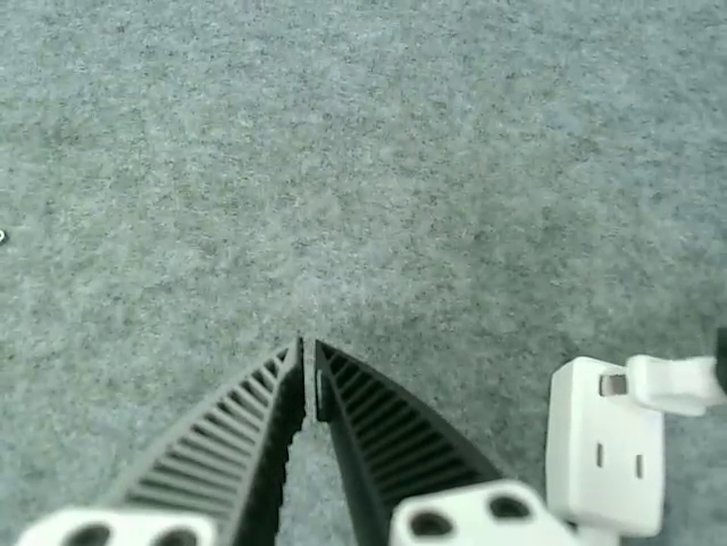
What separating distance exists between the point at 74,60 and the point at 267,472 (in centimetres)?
23.0

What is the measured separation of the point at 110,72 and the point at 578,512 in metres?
0.252

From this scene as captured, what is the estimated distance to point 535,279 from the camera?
0.196 metres

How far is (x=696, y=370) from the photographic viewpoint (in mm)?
131

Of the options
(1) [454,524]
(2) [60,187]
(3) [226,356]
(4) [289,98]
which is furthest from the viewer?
(4) [289,98]

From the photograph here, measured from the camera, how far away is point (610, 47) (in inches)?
9.71

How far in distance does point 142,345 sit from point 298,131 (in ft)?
0.355

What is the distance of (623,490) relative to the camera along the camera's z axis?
0.486ft

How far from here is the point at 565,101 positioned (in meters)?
0.233

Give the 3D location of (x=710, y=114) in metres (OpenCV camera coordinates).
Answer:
(0.157, -0.072, 0.232)

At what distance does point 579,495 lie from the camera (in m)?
0.147

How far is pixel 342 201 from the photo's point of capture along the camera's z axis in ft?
0.686

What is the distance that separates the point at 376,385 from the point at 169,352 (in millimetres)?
102

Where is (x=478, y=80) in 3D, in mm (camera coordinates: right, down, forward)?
(54, -89, 237)

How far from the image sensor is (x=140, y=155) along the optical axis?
0.708 feet

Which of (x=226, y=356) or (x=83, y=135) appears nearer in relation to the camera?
(x=226, y=356)

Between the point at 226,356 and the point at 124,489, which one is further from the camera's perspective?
the point at 226,356

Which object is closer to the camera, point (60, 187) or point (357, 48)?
point (60, 187)

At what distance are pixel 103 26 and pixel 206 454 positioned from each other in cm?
23.7

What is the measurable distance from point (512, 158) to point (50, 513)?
0.697ft

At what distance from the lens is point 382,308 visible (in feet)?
0.625

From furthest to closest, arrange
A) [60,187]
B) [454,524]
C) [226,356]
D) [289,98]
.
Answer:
[289,98], [60,187], [226,356], [454,524]

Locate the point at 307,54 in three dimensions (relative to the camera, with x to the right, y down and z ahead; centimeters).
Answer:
(-2.6, -10.3, 24.0)
